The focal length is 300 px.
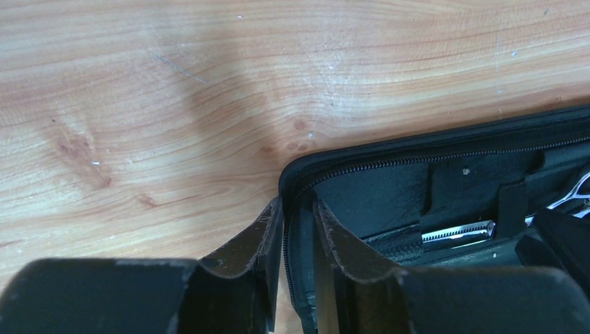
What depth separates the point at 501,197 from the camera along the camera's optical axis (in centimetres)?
17.2

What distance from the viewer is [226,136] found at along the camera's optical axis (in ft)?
0.43

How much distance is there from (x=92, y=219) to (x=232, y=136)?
0.07 m

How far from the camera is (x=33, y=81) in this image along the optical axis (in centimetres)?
10.6

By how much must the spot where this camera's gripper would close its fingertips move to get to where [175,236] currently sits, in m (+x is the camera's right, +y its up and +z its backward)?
(-0.061, -0.016, -0.001)

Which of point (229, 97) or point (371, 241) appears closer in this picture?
point (229, 97)

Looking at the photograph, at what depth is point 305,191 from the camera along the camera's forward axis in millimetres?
143

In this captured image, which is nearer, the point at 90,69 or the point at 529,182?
the point at 90,69

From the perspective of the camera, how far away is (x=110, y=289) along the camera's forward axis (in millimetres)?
32

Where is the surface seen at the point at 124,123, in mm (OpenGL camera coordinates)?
(-70, 19, -119)

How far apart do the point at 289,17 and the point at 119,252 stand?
0.14m

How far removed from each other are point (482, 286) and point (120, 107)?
5.05 inches

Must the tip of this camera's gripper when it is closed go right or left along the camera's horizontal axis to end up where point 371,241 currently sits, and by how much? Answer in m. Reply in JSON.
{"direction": "right", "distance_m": 0.042}

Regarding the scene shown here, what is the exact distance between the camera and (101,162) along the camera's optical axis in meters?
0.12

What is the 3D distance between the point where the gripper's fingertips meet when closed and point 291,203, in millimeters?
5

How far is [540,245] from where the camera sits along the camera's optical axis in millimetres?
185

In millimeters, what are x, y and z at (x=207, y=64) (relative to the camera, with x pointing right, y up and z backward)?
(-36, 41, -116)

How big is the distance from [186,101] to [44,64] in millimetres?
48

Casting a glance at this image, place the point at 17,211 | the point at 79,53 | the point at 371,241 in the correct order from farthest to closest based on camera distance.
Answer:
the point at 371,241 > the point at 17,211 > the point at 79,53

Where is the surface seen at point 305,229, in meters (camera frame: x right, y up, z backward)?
(0.002, -0.031, -0.157)

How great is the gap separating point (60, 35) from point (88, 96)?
21 mm

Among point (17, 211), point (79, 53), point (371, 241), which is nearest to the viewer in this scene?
point (79, 53)

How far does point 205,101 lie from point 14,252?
114 mm

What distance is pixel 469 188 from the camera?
16.6 cm

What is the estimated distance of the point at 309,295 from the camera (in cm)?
18.4

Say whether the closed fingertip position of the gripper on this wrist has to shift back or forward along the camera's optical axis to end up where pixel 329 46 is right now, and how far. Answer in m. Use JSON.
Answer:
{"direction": "back", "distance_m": 0.027}
